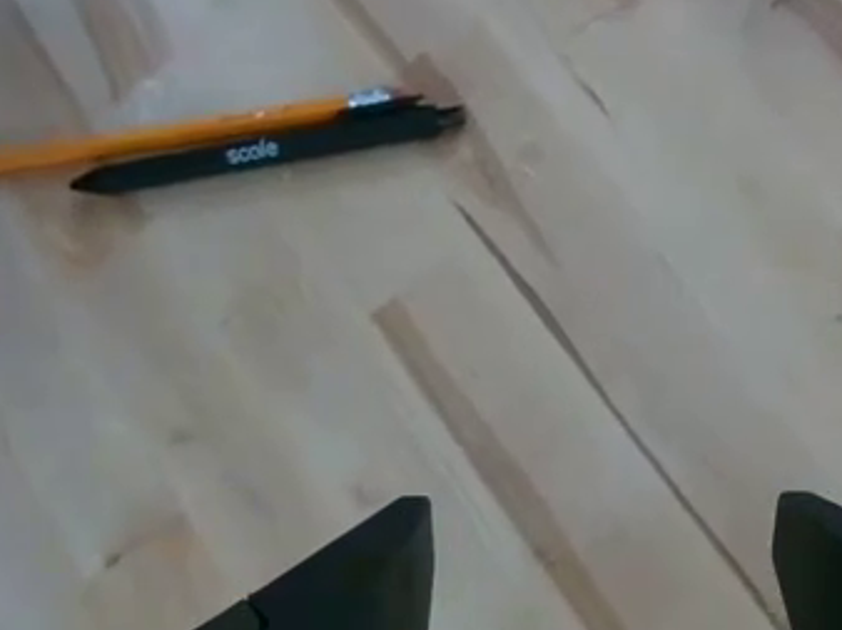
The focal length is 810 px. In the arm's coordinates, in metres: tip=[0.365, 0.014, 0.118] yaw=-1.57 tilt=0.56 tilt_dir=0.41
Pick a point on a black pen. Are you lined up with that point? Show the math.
Black pen: at (262, 150)
Where the gripper would land: (688, 532)
Offset right in the picture ≈ -0.136 m
Offset up in the picture ≈ 0.124 m
Picture right, in the arm's axes = (cos(yaw), sin(yaw)) = (cos(-1.57), sin(-1.57)) = (0.001, -1.000)
Picture up, in the arm's axes = (-sin(yaw), cos(yaw)) = (1.000, 0.001)
Move = offset right × picture right + offset up × picture up = -0.136 × (0.001, -1.000) + 0.124 × (1.000, 0.001) = (0.124, 0.136) m
Goal = tip + move = (0.365, 0.014) + (0.124, 0.136) = (0.489, 0.150) m
Distance to move = √(0.124² + 0.136²) = 0.184 m
Lined up (within 0.02 m)? 0.184 ≥ 0.02, so no
